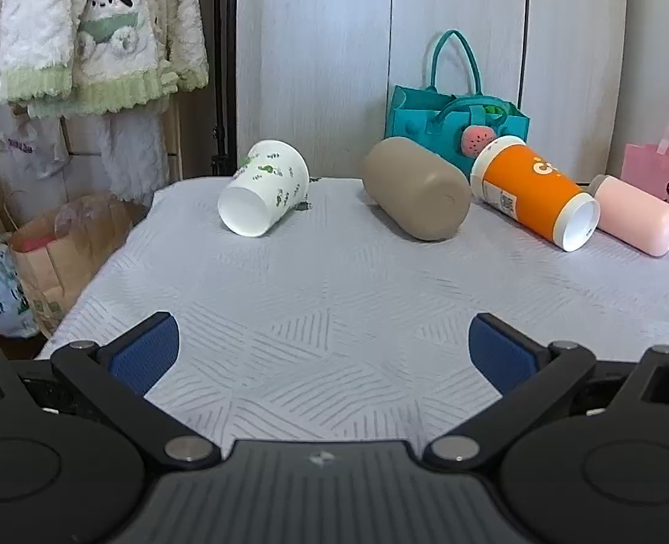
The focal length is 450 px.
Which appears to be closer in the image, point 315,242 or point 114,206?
point 315,242

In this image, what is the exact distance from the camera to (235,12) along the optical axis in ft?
2.812

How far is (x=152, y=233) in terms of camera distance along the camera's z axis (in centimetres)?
38.6

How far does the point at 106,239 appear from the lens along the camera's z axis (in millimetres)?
969

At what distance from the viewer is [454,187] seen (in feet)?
1.258

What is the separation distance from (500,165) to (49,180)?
3.945 ft

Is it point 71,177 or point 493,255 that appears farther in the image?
point 71,177

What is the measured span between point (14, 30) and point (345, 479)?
0.680 meters

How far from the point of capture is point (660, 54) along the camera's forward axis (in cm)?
83.9

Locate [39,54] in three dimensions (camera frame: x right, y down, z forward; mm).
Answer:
(-392, -274, 456)

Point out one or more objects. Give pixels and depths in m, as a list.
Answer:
- tan cup (416, 189): 0.377 m
- orange cup (531, 194): 0.416 m
- white cup (263, 197): 0.374 m
- table (332, 321): 0.298 m
- pink cup (635, 214): 0.403 m
- teal bag (456, 116): 0.816 m

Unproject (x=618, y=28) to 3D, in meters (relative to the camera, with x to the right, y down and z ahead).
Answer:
(0.786, -0.627, 0.924)

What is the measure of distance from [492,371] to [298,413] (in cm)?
12.5

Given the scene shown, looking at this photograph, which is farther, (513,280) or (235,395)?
(513,280)

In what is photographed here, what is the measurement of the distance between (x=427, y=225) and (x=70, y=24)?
53.0 centimetres

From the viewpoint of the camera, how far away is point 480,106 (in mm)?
828

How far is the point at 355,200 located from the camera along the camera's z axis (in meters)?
0.482

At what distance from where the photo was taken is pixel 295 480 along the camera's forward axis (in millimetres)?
58
